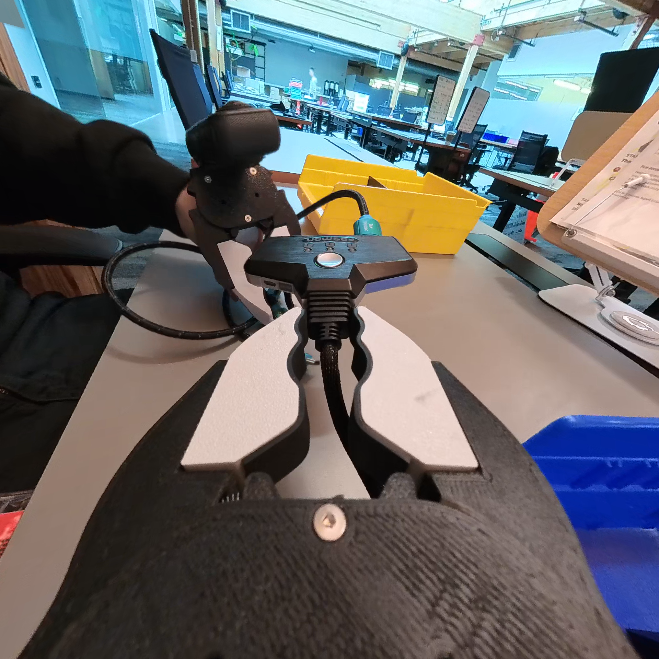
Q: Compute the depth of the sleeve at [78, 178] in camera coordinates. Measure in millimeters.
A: 258 mm.
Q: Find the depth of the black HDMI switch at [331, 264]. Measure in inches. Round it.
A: 6 in.
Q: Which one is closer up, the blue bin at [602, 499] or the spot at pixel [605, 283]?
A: The blue bin at [602, 499].
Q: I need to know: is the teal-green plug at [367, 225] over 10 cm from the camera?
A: Yes.
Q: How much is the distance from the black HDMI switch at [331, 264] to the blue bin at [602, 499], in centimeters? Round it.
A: 20 cm.
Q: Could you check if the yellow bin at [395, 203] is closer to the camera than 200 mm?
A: No.
